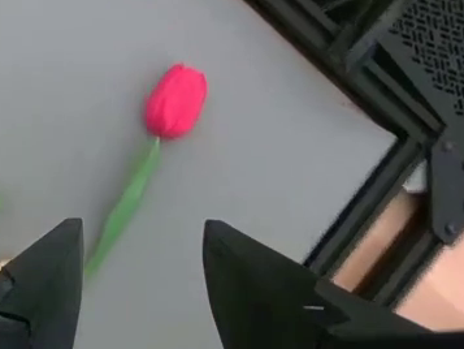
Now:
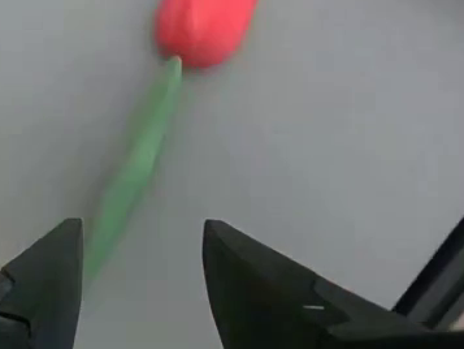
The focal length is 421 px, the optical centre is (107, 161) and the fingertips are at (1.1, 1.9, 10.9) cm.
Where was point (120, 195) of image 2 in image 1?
[119, 214]
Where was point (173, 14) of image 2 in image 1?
[155, 111]
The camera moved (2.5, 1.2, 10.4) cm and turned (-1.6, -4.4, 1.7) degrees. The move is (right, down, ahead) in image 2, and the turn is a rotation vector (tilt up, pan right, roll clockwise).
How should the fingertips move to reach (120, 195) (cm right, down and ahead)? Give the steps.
In image 1: (119, 214)
Lens distortion: small
Without the rotation = (119, 214) rotated by (1.6, 4.4, -1.7) degrees = (153, 201)
Shift in x = 153 - 120 = 33 px
Pixels from centre = 153 - 107 = 46 px
Depth = (focal length · move right - pixels from centre · move ahead) / shift = (421 · 2.5 - 46 · 10.4) / 33 = (1052.5 - 478.4) / 33 = 574.1 / 33 = 17.4 cm
Right of the camera = (x - centre x) · depth / focal length = (120 - 107) · 17.4 / 421 = 0.5 cm
Down from the camera = (y - centre y) · depth / focal length = (195 - 161) · 17.4 / 421 = 1.4 cm
Offset = (right, down, depth) - fingertips = (0.5, 1.4, 17.4) - (1.1, 1.9, 10.9) = (-0.6, -0.5, 6.5) cm
Between the fingers? no
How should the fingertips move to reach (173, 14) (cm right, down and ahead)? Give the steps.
In image 1: (155, 111)
Lens distortion: small
Without the rotation = (155, 111) rotated by (1.6, 4.4, -1.7) degrees = (187, 96)
Shift in y = 96 - 14 = 82 px
Pixels from centre = 96 - 161 = -65 px
Depth = (focal length · move down - pixels from centre · move ahead) / shift = (421 · 1.2 - (-65) · 10.4) / 82 = (505.2 - (-676)) / 82 = 1181.2 / 82 = 14.4 cm
Right of the camera = (x - centre x) · depth / focal length = (173 - 107) · 14.4 / 421 = 2.3 cm
Down from the camera = (y - centre y) · depth / focal length = (14 - 161) · 14.4 / 421 = -5.0 cm
Offset = (right, down, depth) - fingertips = (2.3, -5.0, 14.4) - (1.1, 1.9, 10.9) = (1.2, -6.9, 3.5) cm
Between the fingers? no
